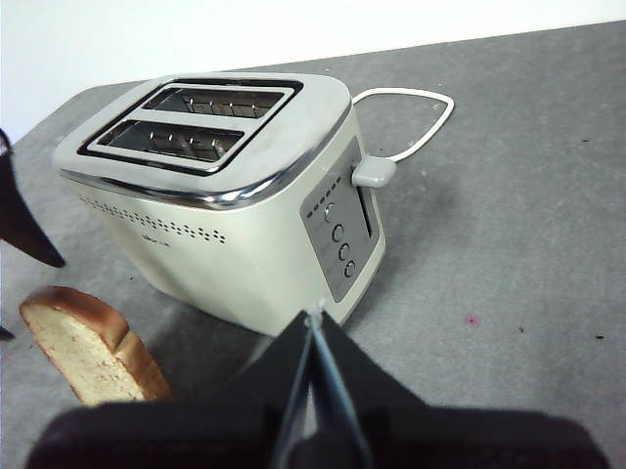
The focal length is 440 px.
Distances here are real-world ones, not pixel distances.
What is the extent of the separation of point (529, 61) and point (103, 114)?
1.783 ft

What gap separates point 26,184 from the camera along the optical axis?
754 millimetres

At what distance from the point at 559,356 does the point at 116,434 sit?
341 mm

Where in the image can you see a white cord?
(437, 127)

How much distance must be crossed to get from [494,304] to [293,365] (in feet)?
1.021

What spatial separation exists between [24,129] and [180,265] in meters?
0.862

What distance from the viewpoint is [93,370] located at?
0.287m

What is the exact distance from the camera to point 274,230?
27.8cm

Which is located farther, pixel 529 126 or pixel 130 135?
pixel 529 126

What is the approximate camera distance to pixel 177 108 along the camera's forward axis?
0.399 meters

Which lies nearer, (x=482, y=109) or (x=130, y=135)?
(x=130, y=135)

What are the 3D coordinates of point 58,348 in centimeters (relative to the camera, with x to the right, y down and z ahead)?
(-16.9, 7.4, 28.5)

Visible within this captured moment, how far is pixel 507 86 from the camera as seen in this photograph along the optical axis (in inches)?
22.95

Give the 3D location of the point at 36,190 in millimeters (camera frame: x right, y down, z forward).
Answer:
(-468, -71, 729)

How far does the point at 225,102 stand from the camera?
1.214 ft

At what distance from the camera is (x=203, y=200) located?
26.8cm

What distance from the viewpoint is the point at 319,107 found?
1.004ft
